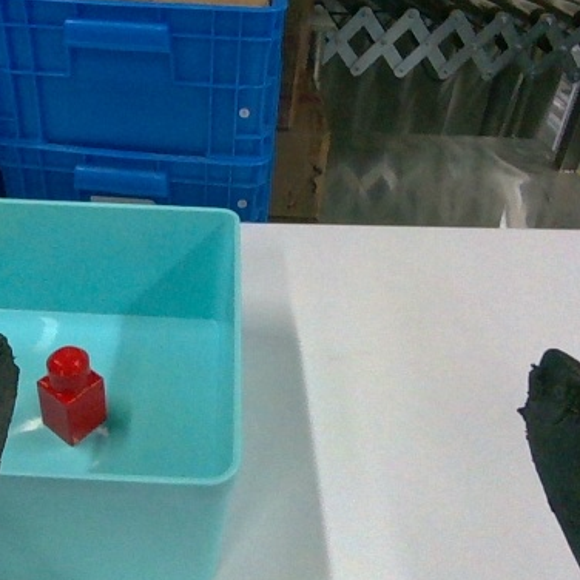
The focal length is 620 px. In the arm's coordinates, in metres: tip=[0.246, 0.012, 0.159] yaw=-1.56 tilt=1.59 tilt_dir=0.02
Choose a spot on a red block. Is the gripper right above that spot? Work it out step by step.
Red block: pixel (71, 395)
Spot straight below the gripper: below the image
Gap right in the image ≈ -0.091 m
Gap up in the image ≈ 0.199 m
Image right, in the arm's axes = (cos(yaw), sin(yaw)) = (cos(-1.56), sin(-1.56)) = (0.011, -1.000)
Image up, in the arm's axes = (-sin(yaw), cos(yaw)) = (1.000, 0.011)
Move = gap right · image right + gap up · image up = -0.091 · (0.011, -1.000) + 0.199 · (1.000, 0.011) = (0.198, 0.093) m
Target = tip + move = (0.246, 0.012) + (0.198, 0.093) = (0.444, 0.105) m
Length of the move = √(0.198² + 0.093²) = 0.219 m
Lined up (within 0.02 m)? 0.219 ≥ 0.02, so no
